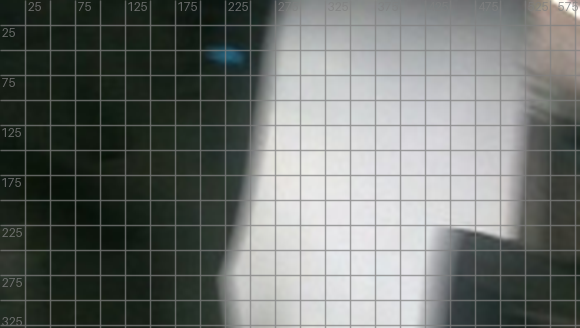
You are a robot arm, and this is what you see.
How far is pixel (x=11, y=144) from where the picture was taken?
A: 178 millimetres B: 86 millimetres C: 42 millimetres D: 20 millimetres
A
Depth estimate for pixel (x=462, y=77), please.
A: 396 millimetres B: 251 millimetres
B
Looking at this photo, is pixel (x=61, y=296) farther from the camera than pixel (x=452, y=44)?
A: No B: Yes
A
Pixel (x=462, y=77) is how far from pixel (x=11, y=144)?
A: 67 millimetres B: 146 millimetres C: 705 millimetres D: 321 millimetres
B
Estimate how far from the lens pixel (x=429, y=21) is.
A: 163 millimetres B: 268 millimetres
B
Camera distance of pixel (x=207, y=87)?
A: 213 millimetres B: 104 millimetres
A
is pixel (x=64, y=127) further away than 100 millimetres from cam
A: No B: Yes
B
